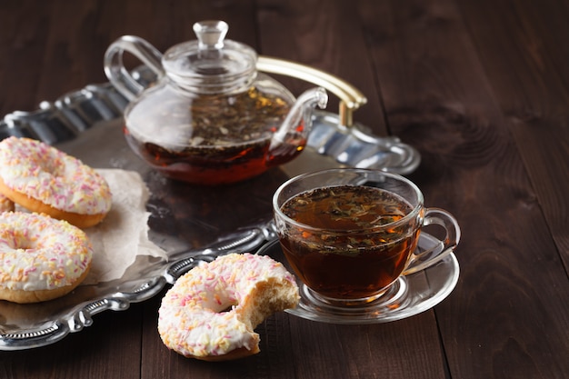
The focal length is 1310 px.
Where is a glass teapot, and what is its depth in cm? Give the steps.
Position in the image: (210, 108)
Opposite edges: (108, 77), (306, 137)
Size in the image = sqrt((306 - 108)**2 + (137 - 77)**2) = 207 px
Real size ~ 15.7 cm
Distance = focal length * real size / size in the image = 1310 * 15.7 / 207 = 99.4 cm
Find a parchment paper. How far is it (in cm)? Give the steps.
Position in the image: (121, 228)
Opposite edges: (110, 280), (134, 171)
Size in the image = sqrt((134 - 110)**2 + (280 - 171)**2) = 112 px
Real size ~ 8.1 cm
Distance = focal length * real size / size in the image = 1310 * 8.1 / 112 = 94.7 cm
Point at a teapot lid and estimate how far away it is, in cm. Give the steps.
Position in the image: (211, 61)
Opposite edges: (162, 59), (255, 63)
Size in the image = sqrt((255 - 162)**2 + (63 - 59)**2) = 93 px
Real size ~ 7.1 cm
Distance = focal length * real size / size in the image = 1310 * 7.1 / 93 = 100.0 cm
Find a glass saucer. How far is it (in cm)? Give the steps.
Position in the image: (381, 308)
Opposite edges: (286, 310), (457, 281)
Size in the image = sqrt((457 - 286)**2 + (310 - 281)**2) = 173 px
Real size ~ 11.3 cm
Distance = focal length * real size / size in the image = 1310 * 11.3 / 173 = 85.6 cm
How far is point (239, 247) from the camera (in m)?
0.92
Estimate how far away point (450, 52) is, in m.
1.31
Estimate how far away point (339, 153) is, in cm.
107.5
